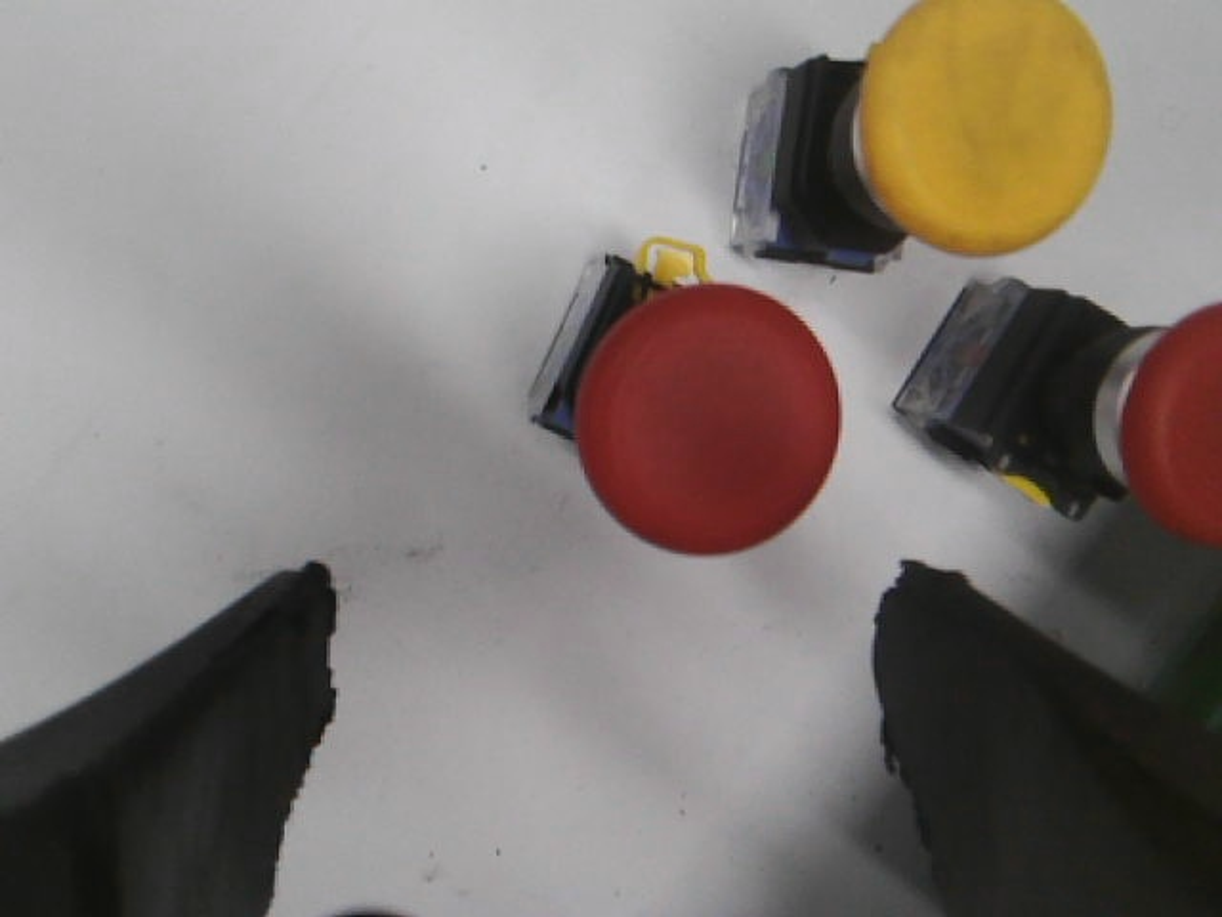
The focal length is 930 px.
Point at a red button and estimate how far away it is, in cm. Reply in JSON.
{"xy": [707, 446], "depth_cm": 13.1}
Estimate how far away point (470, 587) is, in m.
0.205
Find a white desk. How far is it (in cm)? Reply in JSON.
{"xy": [289, 287], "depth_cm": 19.0}
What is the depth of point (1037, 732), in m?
0.084
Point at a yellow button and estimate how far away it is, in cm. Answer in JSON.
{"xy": [984, 119], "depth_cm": 13.4}
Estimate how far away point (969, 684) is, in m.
0.097
